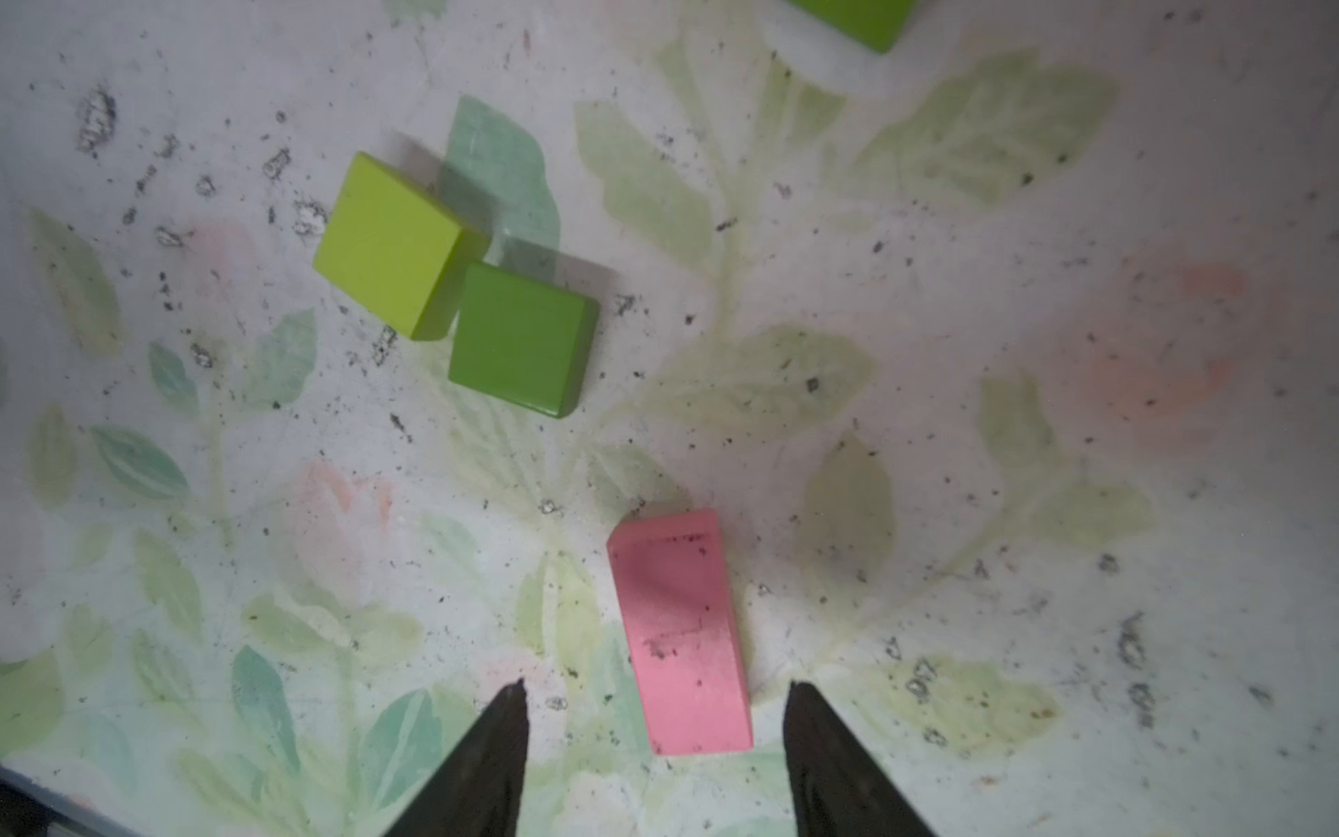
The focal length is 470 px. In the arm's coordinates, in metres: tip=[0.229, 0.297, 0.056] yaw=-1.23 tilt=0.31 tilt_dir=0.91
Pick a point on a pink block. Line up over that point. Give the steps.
Pink block: pixel (667, 556)
Spot straight below the gripper: (670, 626)
Error right in the picture ≈ -0.001 m
Error up in the picture ≈ 0.018 m
Picture right, in the arm's axes = (cos(yaw), sin(yaw)) = (cos(-1.23), sin(-1.23)) = (0.334, -0.942)
Picture up, in the arm's axes = (-sin(yaw), cos(yaw)) = (0.942, 0.334)
Move = error right * picture right + error up * picture up = -0.001 * (0.334, -0.942) + 0.018 * (0.942, 0.334) = (0.017, 0.007) m
Goal = tip + move = (0.229, 0.297) + (0.017, 0.007) = (0.246, 0.304) m
Length of the move = sqrt(0.017^2 + 0.007^2) = 0.018 m
Lined up to begin with (within 0.02 m)? 0.018 < 0.02, so yes
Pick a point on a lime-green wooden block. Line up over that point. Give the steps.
Lime-green wooden block: pixel (397, 248)
Spot straight below the gripper: (670, 626)
Error right in the picture ≈ -0.066 m
Error up in the picture ≈ 0.088 m
Picture right, in the arm's axes = (cos(yaw), sin(yaw)) = (cos(-1.23), sin(-1.23)) = (0.334, -0.942)
Picture up, in the arm's axes = (-sin(yaw), cos(yaw)) = (0.942, 0.334)
Move = error right * picture right + error up * picture up = -0.066 * (0.334, -0.942) + 0.088 * (0.942, 0.334) = (0.061, 0.092) m
Goal = tip + move = (0.229, 0.297) + (0.061, 0.092) = (0.290, 0.389) m
Length of the move = sqrt(0.061^2 + 0.092^2) = 0.110 m
Lined up to begin with (within 0.02 m)? 0.110 >= 0.02, so no
